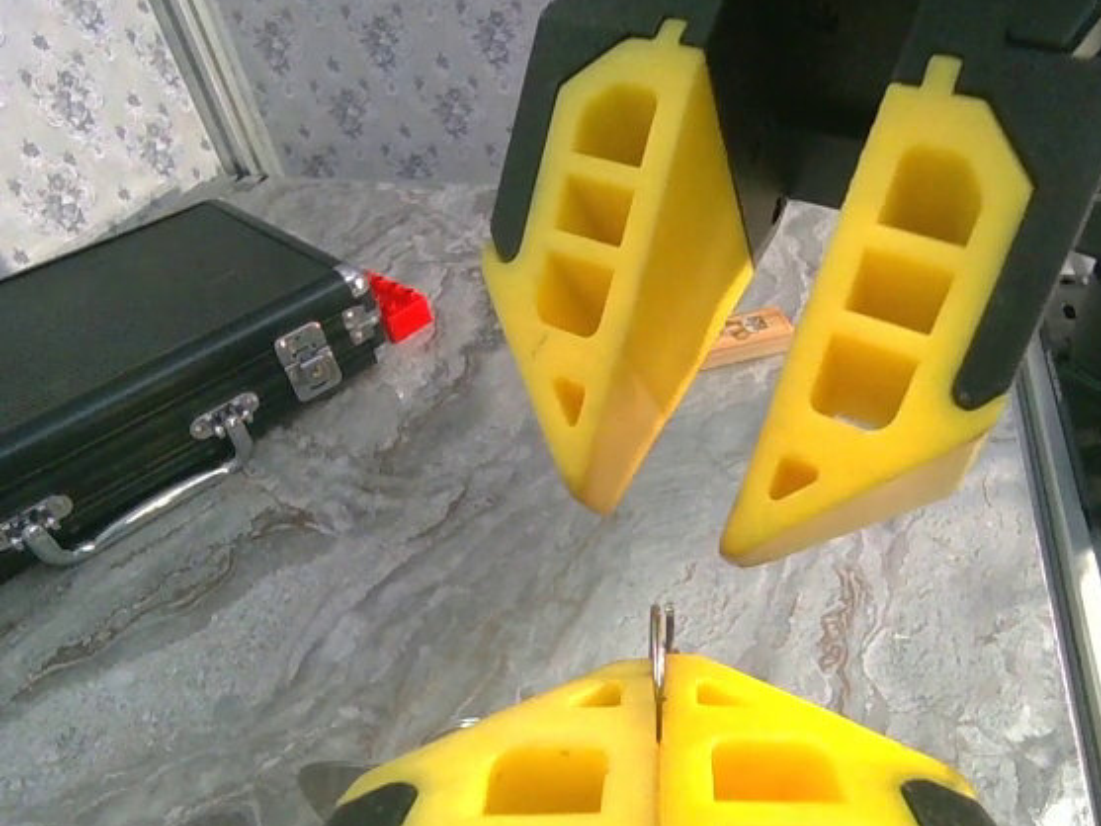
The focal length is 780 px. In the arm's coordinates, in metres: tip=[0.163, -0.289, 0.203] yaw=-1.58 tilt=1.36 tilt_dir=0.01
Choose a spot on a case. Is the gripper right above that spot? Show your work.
Case: at (139, 332)
Where the gripper would land: below the picture
Offset right in the picture ≈ -0.278 m
Offset up in the picture ≈ 0.288 m
Picture right, in the arm's axes = (cos(yaw), sin(yaw)) = (cos(-1.58), sin(-1.58)) = (-0.009, -1.000)
Picture up, in the arm's axes = (-sin(yaw), cos(yaw)) = (1.000, -0.009)
Move = offset right · picture right + offset up · picture up = -0.278 · (-0.009, -1.000) + 0.288 · (1.000, -0.009) = (0.291, 0.275) m
Goal = tip + move = (0.163, -0.289) + (0.291, 0.275) = (0.454, -0.014) m
Length of the move = √(0.291² + 0.275²) = 0.400 m
Lined up (within 0.02 m)? 0.400 ≥ 0.02, so no
